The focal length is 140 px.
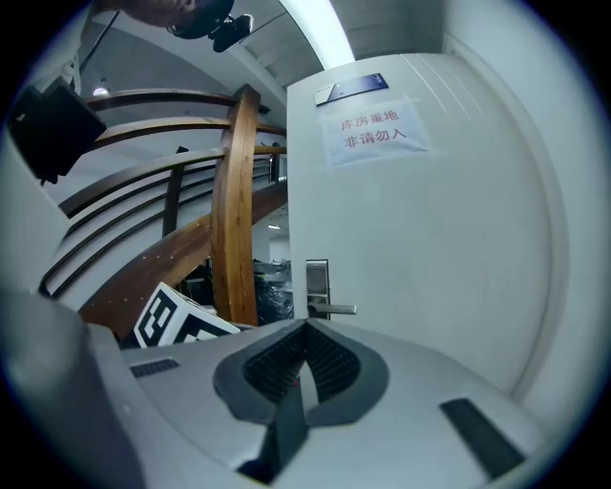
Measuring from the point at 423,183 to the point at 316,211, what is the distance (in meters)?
0.30

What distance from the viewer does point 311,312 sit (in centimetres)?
41.1

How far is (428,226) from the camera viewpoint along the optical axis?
0.29 meters

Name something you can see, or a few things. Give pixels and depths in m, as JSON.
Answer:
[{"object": "lock plate", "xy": [317, 286], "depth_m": 0.414}]

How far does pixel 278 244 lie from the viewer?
287.9 centimetres

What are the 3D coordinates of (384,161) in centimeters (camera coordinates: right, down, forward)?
(20.8, -22.5, 33.0)

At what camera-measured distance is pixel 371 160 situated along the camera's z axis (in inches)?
13.60

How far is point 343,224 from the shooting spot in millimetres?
387

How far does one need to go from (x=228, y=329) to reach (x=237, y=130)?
86.8 centimetres

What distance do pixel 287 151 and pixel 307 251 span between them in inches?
14.75

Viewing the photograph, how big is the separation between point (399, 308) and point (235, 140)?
0.94m

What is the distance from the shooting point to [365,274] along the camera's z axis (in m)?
0.36

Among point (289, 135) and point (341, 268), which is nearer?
point (341, 268)

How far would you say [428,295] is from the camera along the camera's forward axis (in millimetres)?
282

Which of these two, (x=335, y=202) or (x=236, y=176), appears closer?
(x=335, y=202)

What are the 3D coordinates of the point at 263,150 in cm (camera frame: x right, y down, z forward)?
(-28.3, -62.6, 82.9)

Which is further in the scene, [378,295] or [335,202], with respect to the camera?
[335,202]

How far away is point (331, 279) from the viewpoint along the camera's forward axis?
0.40 m
